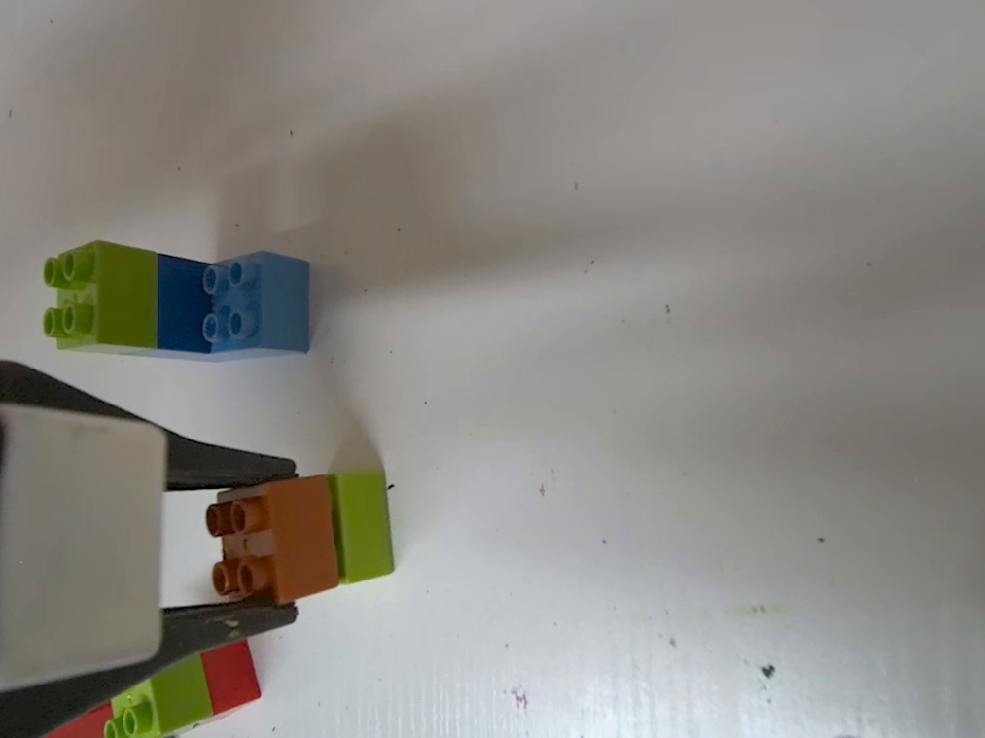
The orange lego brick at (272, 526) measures 3.3 cm across.
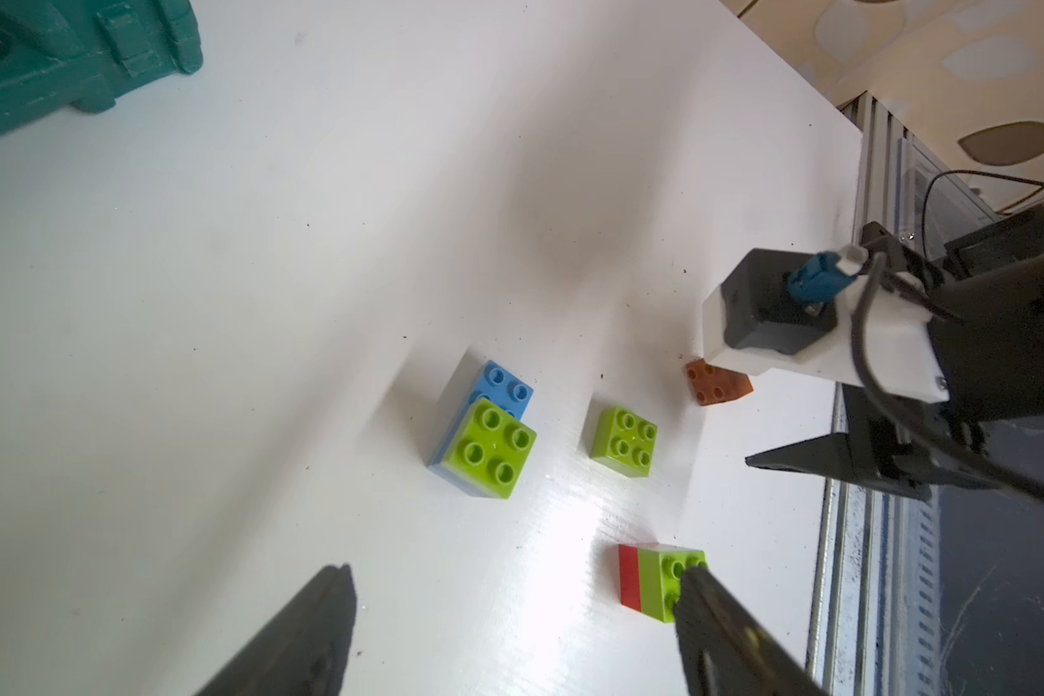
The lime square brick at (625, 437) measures 3.7 cm across.
